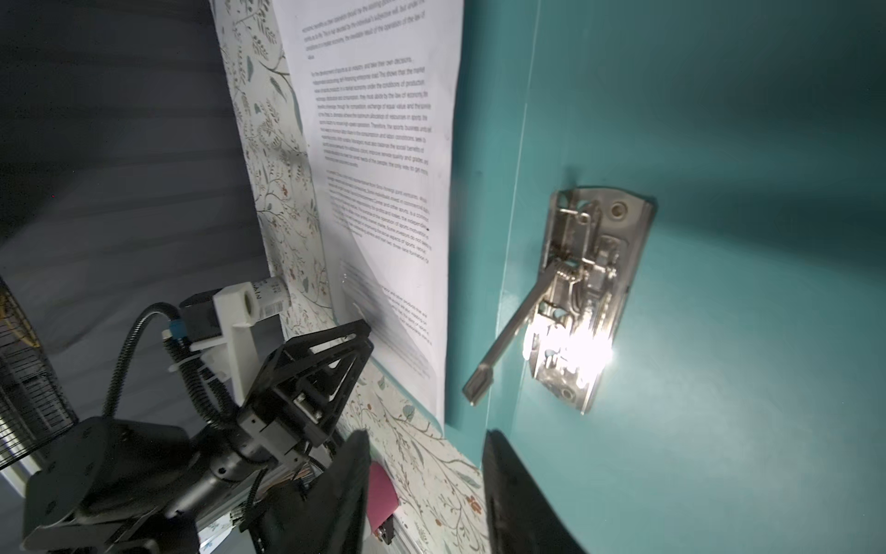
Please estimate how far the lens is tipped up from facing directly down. 51°
